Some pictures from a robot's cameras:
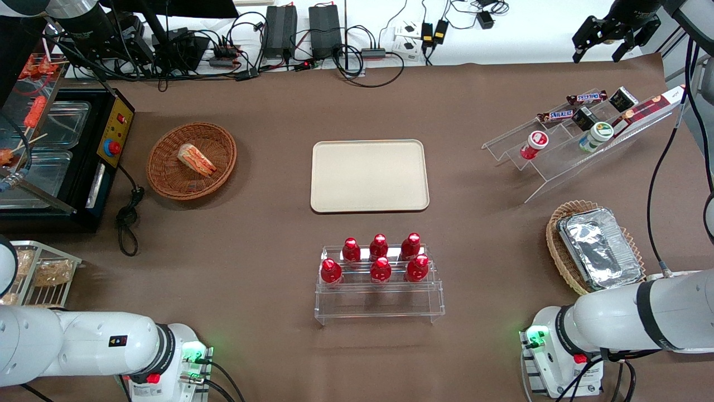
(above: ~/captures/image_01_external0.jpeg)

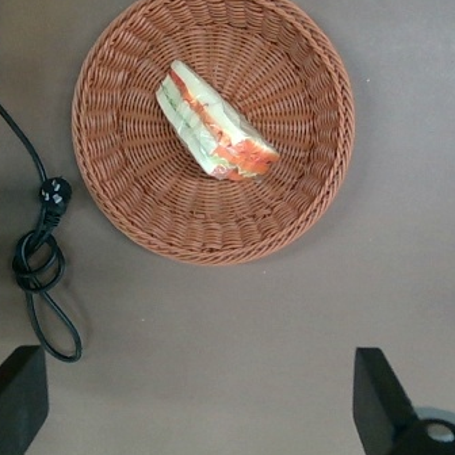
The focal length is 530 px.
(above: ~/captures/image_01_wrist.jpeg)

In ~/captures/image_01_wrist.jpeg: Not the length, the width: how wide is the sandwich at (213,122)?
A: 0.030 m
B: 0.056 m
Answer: B: 0.056 m
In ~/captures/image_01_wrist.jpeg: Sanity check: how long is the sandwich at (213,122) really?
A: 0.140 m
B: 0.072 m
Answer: A: 0.140 m
